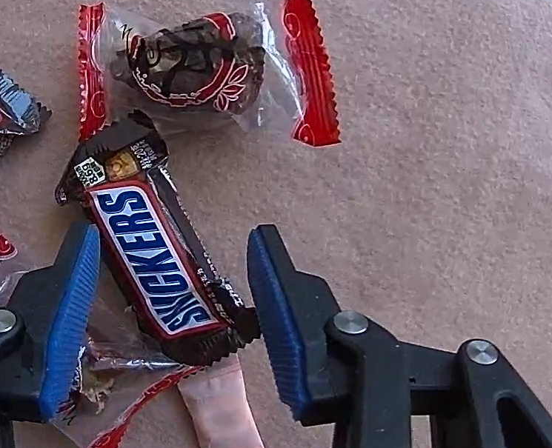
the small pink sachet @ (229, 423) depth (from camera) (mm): 148
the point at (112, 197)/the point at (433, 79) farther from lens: point at (433, 79)
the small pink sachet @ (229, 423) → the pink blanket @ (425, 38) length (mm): 157
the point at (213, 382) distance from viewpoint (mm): 147
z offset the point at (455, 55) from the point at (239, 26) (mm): 42
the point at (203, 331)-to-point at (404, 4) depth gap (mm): 25
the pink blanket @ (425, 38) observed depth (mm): 162
